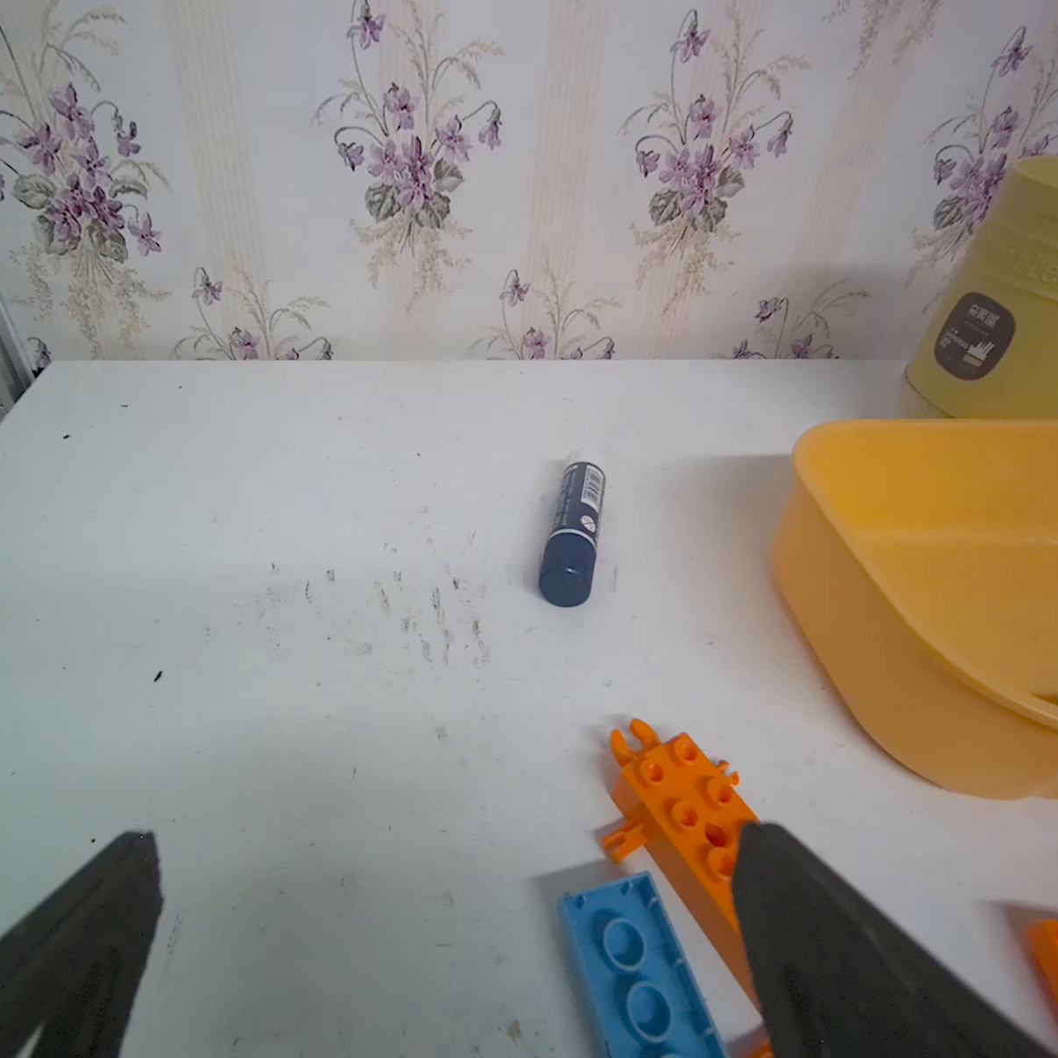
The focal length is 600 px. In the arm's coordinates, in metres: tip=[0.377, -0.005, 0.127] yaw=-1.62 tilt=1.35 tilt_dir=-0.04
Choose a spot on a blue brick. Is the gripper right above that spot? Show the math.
Blue brick: at (643, 994)
Going straight down, the gripper lands at: (450, 1057)
Offset right in the image ≈ 0.057 m
Offset up in the image ≈ 0.012 m
Image right, in the arm's axes = (cos(yaw), sin(yaw)) = (cos(-1.62), sin(-1.62)) = (-0.049, -0.999)
Image up, in the arm's axes = (-sin(yaw), cos(yaw)) = (0.999, -0.049)
Move = offset right * image right + offset up * image up = 0.057 * (-0.049, -0.999) + 0.012 * (0.999, -0.049) = (0.009, -0.058) m
New position = tip + move = (0.377, -0.005) + (0.009, -0.058) = (0.386, -0.063) m
Distance to move = sqrt(0.009^2 + (-0.058)^2) = 0.059 m
Lined up (within 0.02 m)? 0.059 >= 0.02, so no
